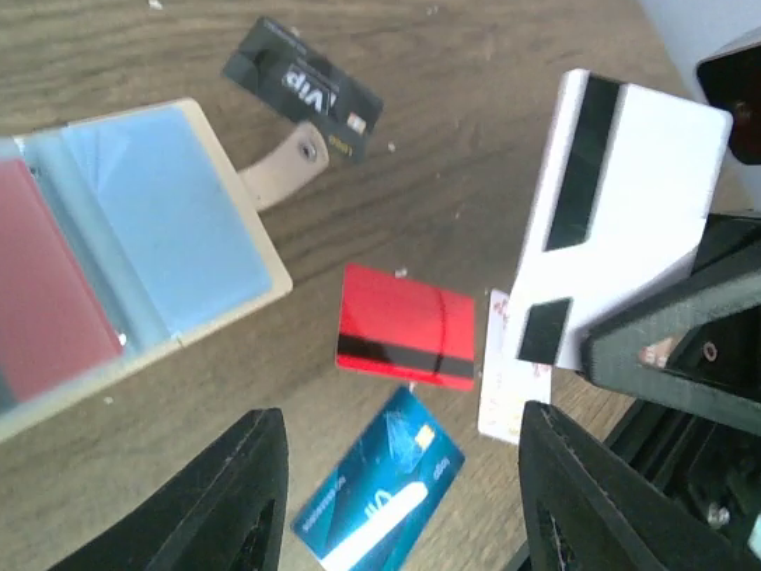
To get to the red striped card near (408,326), must the white striped card near (634,198) move right or left in the picture?
=> Left.
Tell me: which way should the gripper move sideways to line up with the black card near (304,87), left or right?
=> Left.
In this image, would the white striped card near (634,198) be right or left of the card holder near (265,256)?
=> Right.
If someone slid the black card near (304,87) over to the white striped card near (634,198), would it travel up or down in the frame?
=> Down.
Which way, up or down in the image, would the red striped card near (408,326) have to slide to end up at the black card near (304,87)?
=> Up.
Is the white striped card near (634,198) positioned on the right or on the left of the blue card near (383,494), as seen in the image?
=> Right.
The card holder near (265,256) remains still. In the picture, must the black card near (304,87) travel down or up to get to it?
=> Down.
As seen in the frame, should the blue card near (383,494) be carried up or down to reach the card holder near (265,256)?
=> Up.
